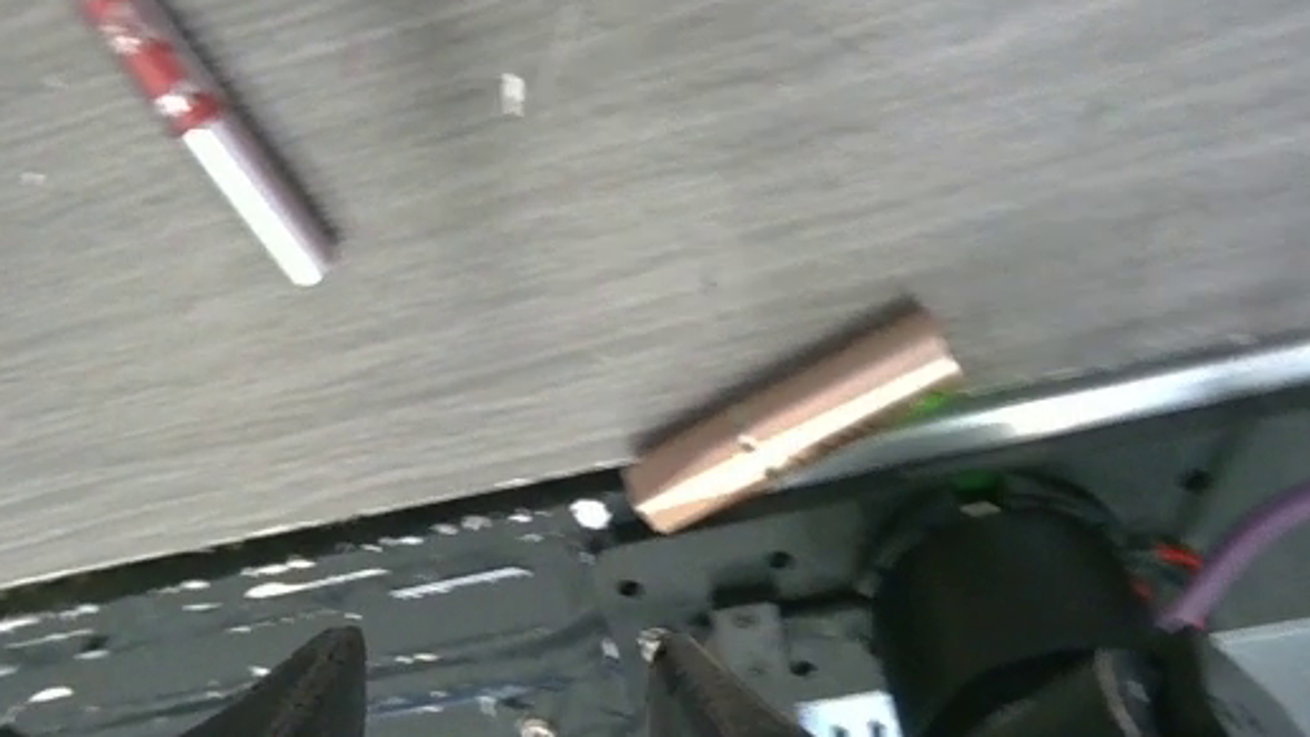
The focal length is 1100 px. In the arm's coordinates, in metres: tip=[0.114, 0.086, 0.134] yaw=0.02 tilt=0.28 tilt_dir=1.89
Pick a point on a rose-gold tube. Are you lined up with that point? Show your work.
Rose-gold tube: at (725, 457)
Spot straight below the gripper: (553, 285)
Error right in the picture ≈ 0.043 m
Error up in the picture ≈ -0.041 m
Picture right, in the arm's axes = (cos(yaw), sin(yaw)) = (cos(0.02), sin(0.02)) = (1.000, 0.020)
Picture up, in the arm's axes = (-sin(yaw), cos(yaw)) = (-0.020, 1.000)
Move = error right × picture right + error up × picture up = 0.043 × (1.000, 0.020) + (-0.041) × (-0.020, 1.000) = (0.044, -0.040) m
Goal = tip + move = (0.114, 0.086) + (0.044, -0.040) = (0.158, 0.046) m
Distance to move = √(0.044² + (-0.040)²) = 0.059 m
Lined up (within 0.02 m)? 0.059 ≥ 0.02, so no
